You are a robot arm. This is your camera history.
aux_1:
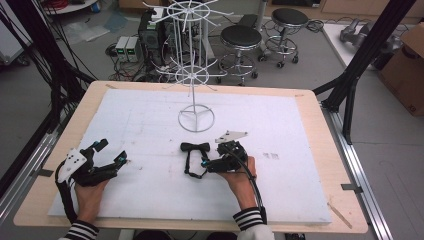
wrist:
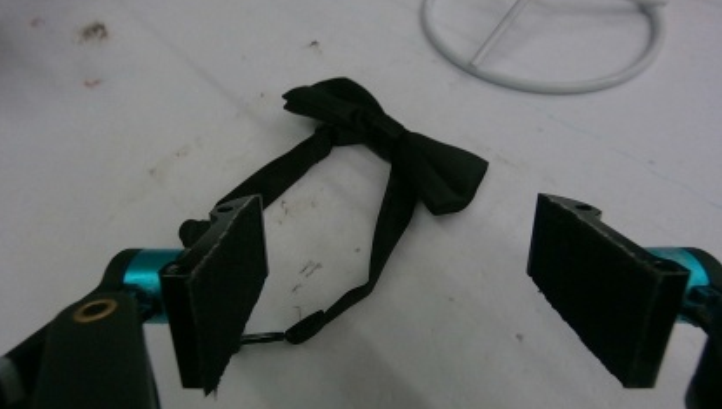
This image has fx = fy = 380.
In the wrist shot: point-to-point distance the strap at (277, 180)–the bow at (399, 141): 6 cm.
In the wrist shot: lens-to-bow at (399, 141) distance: 17 cm.
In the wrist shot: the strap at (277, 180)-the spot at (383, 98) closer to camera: The strap at (277, 180).
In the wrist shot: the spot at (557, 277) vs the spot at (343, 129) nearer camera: The spot at (557, 277).
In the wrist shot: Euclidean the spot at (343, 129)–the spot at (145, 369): 15 cm.
